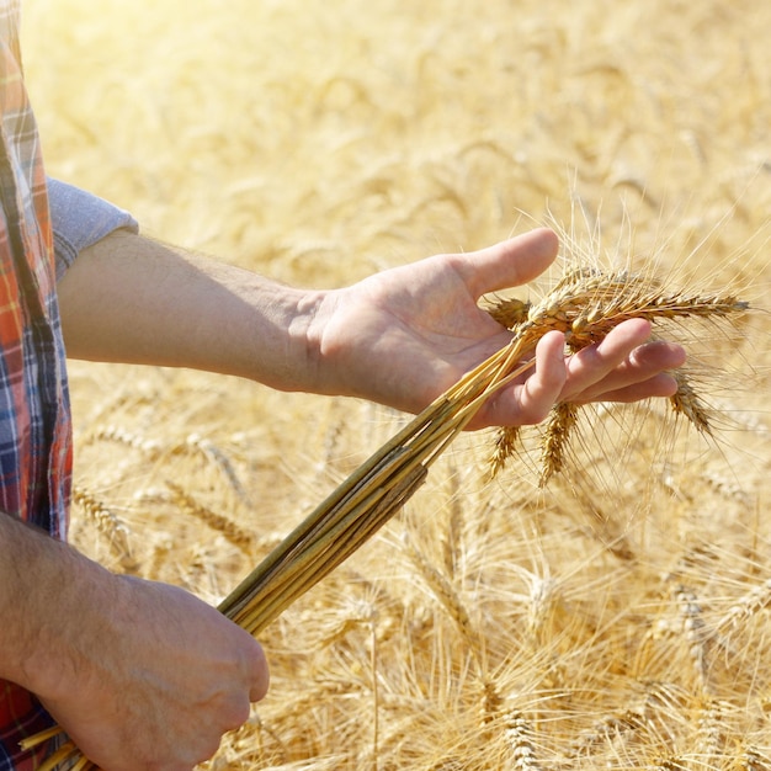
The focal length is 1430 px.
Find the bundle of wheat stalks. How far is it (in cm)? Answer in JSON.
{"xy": [444, 420], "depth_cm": 66.4}
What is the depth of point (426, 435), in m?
0.659
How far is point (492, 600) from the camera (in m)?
0.911
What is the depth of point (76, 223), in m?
0.753
